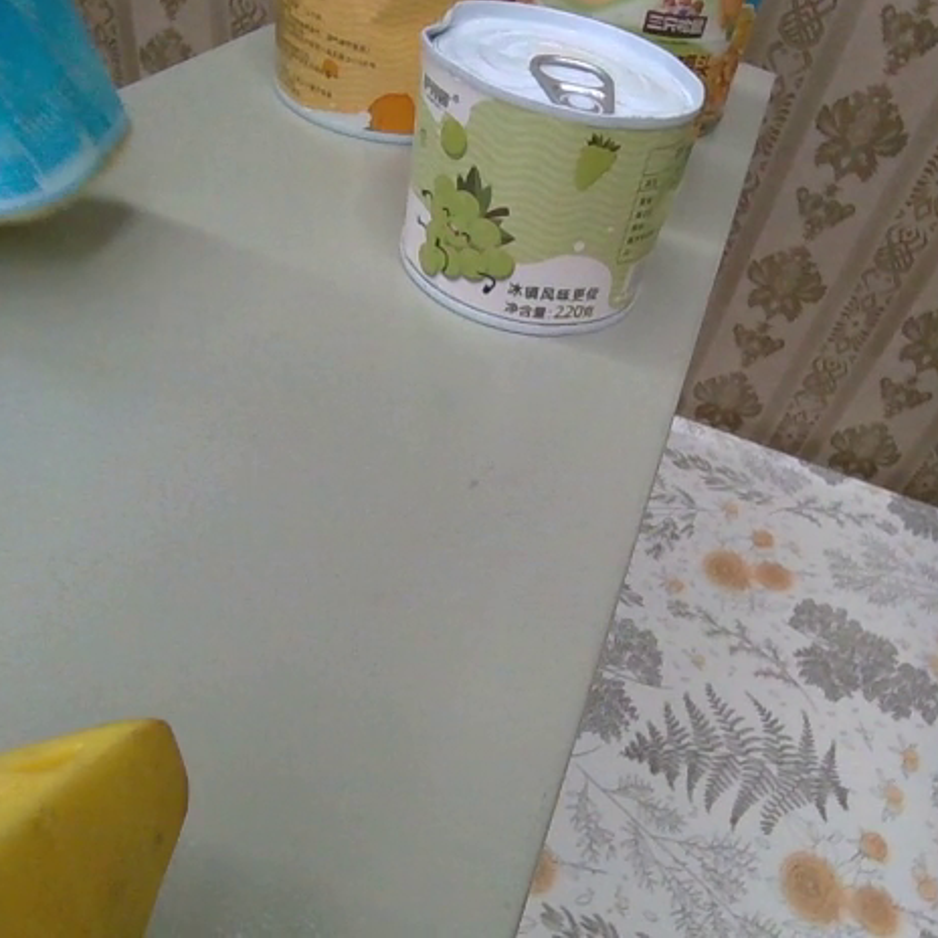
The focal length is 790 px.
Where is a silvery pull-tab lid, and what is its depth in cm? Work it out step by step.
Pixel: (575, 83)
Edges: (531, 73), (614, 93)
Size in the image = sqrt((614 - 531)^2 + (93 - 73)^2) = 85 px
Actual size ≈ 2.1 cm
Depth = focal length * actual size / size in the image = 790 * 2.1 / 85 = 19.5 cm
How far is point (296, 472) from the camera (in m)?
0.165
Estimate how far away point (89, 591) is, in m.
0.135
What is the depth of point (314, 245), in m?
0.224
